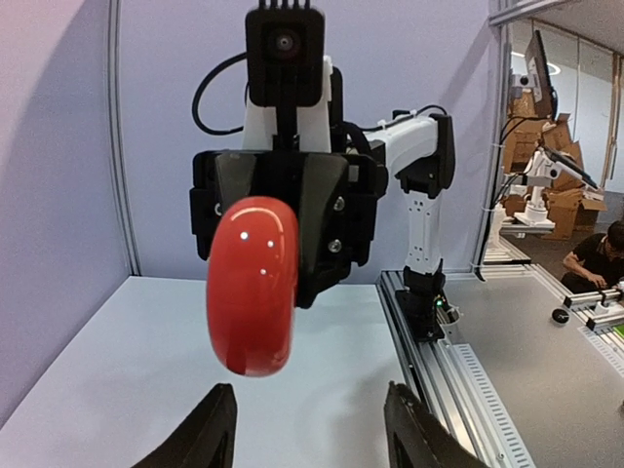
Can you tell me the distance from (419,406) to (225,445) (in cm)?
5.9

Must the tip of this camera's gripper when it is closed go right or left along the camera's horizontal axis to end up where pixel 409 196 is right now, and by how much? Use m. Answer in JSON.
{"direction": "right", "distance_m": 0.173}

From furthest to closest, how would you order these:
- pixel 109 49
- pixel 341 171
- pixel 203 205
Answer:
pixel 109 49
pixel 203 205
pixel 341 171

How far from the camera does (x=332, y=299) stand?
2.617 feet

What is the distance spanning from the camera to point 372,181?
0.176 metres

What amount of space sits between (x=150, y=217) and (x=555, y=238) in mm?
4270

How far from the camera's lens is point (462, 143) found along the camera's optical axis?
792 mm

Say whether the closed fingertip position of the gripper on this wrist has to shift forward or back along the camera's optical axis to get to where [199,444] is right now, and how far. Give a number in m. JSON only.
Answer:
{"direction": "back", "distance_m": 0.028}

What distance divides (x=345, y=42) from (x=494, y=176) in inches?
20.72

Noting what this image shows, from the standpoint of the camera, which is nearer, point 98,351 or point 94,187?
point 98,351

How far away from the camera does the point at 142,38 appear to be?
2.274ft

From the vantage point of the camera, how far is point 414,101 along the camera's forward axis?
75.6cm

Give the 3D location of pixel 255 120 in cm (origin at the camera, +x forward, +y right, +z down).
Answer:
(17.4, -2.9, -6.0)

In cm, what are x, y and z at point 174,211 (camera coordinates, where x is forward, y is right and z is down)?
(86.1, -37.0, -5.1)

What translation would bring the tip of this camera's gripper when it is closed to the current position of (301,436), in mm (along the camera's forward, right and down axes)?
(338, -11, 256)

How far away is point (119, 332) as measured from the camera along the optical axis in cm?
63.0

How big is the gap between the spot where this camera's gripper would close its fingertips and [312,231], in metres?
0.058

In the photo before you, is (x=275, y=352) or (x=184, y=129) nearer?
(x=275, y=352)

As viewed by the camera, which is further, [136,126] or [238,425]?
[136,126]

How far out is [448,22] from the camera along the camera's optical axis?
0.678m

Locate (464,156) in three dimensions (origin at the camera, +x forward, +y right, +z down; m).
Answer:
(0.803, 0.414, -0.194)

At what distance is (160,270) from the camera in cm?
92.5

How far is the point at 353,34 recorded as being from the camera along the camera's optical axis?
2.293 ft

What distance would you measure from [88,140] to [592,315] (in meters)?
1.383

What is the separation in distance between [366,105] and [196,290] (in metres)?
0.633

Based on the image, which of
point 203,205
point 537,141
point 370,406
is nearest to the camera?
point 203,205

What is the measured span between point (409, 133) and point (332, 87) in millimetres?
173
